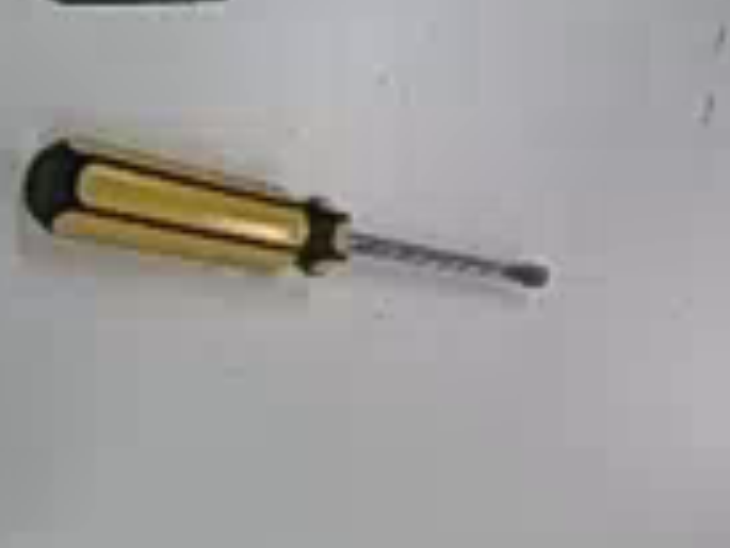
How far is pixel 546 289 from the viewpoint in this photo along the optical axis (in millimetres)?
402

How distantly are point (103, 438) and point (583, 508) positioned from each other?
0.202 meters

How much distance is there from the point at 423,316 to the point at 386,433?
0.124 ft

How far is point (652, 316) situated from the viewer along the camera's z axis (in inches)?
17.99

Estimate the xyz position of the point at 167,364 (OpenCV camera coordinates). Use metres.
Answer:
(-0.043, 0.021, 0.287)

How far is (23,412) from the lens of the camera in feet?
0.851

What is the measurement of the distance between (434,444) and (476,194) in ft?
0.266

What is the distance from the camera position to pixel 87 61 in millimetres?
274

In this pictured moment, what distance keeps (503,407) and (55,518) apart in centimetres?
16.1

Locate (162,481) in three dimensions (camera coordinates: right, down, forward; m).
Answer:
(-0.044, 0.048, 0.285)

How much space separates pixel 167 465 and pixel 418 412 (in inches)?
3.51

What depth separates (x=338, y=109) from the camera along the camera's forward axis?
331 mm

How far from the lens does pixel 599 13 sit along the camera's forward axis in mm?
432

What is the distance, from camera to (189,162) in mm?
293

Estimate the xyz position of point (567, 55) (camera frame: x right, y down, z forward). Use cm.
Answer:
(7.3, -7.9, 41.5)

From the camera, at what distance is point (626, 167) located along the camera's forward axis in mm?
443

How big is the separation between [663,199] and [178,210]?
0.848ft

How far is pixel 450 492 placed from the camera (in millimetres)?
361
